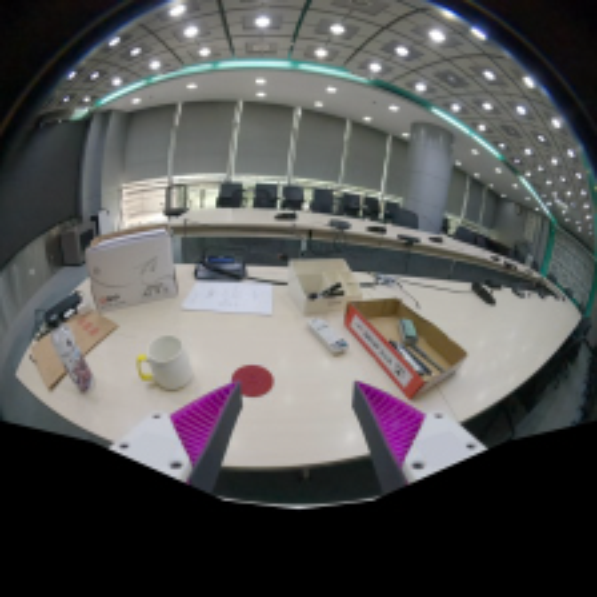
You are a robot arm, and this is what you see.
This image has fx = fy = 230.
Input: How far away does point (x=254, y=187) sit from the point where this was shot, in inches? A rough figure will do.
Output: 178
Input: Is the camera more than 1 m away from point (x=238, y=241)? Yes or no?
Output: Yes
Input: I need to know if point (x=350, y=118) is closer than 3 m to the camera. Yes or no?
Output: No
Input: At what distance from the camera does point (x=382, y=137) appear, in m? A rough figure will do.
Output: 4.99
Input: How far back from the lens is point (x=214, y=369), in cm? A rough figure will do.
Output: 48
